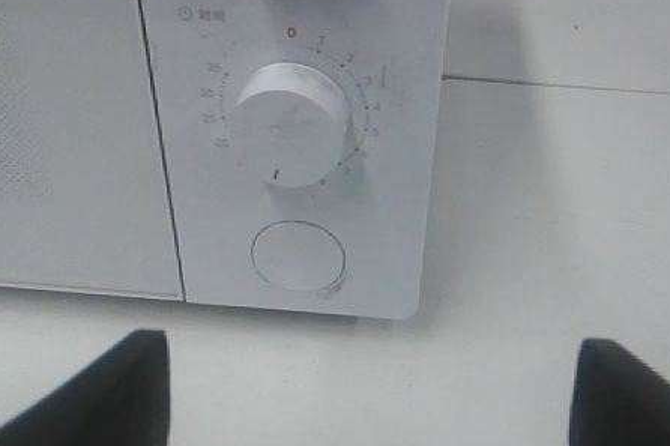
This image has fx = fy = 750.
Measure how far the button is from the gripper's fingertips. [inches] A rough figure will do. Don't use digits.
six inches

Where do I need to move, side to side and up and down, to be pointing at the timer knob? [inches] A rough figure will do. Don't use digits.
left one inch / up one inch

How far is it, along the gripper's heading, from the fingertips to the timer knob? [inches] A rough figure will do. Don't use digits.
five inches

